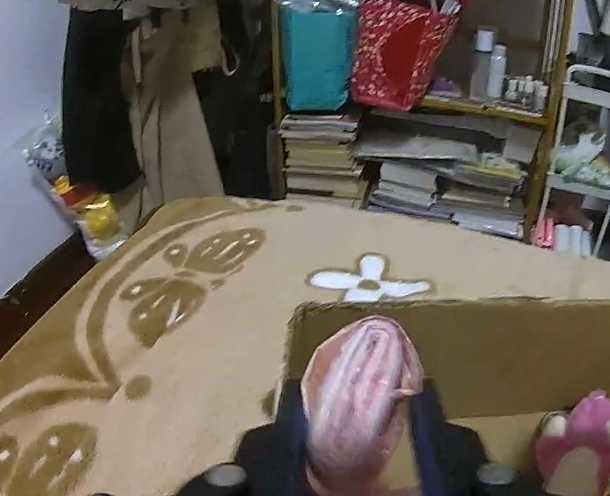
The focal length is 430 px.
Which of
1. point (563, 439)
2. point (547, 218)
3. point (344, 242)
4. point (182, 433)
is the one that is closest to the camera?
point (563, 439)

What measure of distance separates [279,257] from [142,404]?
21.0cm

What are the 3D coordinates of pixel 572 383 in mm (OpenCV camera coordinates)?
(172, 87, 233)

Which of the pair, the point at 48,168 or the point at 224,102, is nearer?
the point at 48,168

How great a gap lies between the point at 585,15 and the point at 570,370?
47.13 inches

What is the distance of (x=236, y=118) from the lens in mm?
1146

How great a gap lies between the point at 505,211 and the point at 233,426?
1018 millimetres

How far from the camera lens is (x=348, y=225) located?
1.649 ft

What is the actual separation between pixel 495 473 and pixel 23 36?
126.0cm

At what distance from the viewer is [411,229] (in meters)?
0.49

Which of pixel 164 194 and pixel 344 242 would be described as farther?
pixel 164 194

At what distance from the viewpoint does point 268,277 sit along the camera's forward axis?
0.42 m

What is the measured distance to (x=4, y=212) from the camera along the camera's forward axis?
0.95 m

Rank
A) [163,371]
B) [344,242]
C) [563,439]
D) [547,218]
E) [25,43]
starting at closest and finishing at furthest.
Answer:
[563,439], [163,371], [344,242], [25,43], [547,218]

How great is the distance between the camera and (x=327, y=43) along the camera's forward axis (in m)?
0.91

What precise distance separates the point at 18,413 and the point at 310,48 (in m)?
0.90

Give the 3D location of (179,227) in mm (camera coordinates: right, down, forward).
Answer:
(-159, -27, 537)

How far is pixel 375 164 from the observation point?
3.759ft

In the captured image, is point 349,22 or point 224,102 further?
point 224,102

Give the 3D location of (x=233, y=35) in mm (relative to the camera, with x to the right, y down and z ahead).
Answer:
(-208, -581, 1082)

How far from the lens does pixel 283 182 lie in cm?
118.2

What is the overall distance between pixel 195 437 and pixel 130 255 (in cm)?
28.8

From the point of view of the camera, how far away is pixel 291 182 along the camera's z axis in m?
1.17
